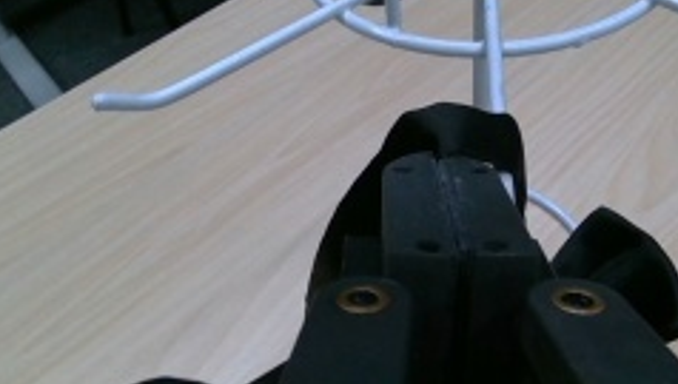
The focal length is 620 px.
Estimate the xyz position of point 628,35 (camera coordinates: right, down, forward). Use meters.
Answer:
(0.207, -0.112, 0.427)

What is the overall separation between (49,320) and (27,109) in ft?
4.089

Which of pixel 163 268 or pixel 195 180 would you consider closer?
pixel 163 268

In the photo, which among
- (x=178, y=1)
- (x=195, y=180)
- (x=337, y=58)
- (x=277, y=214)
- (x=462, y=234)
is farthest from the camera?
(x=178, y=1)

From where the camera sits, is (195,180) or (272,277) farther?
(195,180)

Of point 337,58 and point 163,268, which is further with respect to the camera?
point 337,58

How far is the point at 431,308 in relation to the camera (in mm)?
85

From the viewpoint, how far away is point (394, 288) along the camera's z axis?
0.255ft

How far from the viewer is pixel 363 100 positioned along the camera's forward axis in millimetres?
421

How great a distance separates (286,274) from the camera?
0.344 m

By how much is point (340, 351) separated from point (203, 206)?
327mm

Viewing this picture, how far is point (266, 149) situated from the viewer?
1.332 feet

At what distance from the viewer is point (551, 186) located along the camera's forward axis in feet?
1.162

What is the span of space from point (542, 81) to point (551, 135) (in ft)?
0.164

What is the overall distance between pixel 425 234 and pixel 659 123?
343 mm

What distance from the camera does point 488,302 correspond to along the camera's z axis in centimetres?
8.4

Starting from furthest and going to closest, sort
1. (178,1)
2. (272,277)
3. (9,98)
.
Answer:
(178,1) → (9,98) → (272,277)

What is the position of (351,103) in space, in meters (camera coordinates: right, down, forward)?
(0.010, -0.059, 0.422)

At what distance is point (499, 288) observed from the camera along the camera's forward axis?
8.4 cm

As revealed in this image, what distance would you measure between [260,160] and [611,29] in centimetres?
28.8

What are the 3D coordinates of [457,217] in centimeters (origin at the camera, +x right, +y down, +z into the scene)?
(1.8, 0.4, 9.5)

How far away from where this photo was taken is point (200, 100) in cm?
44.3
